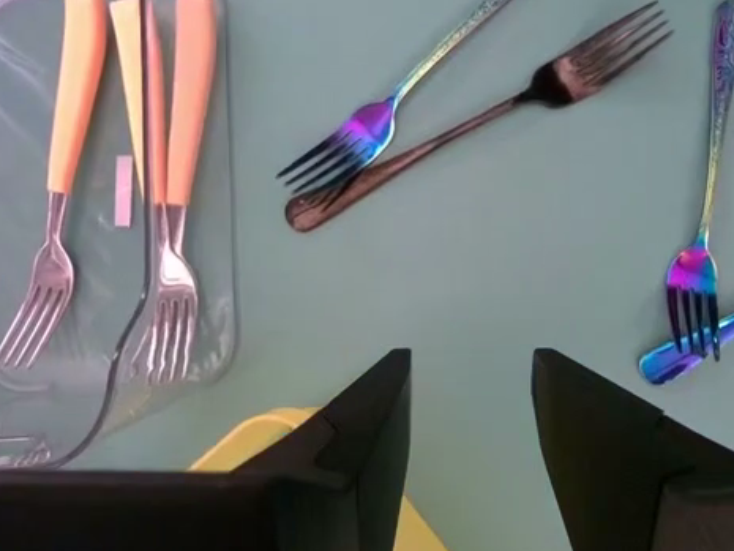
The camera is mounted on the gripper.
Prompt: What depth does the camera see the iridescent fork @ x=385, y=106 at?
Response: roughly 263 mm

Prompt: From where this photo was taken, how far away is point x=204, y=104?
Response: roughly 276 mm

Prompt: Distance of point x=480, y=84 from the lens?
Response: roughly 257 mm

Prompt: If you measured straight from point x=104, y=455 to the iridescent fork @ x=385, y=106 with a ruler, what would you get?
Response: roughly 236 mm

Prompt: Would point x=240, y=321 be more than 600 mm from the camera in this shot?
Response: no

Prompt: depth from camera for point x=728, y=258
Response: roughly 228 mm

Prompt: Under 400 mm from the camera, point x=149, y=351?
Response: yes

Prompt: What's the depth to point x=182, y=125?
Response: roughly 272 mm

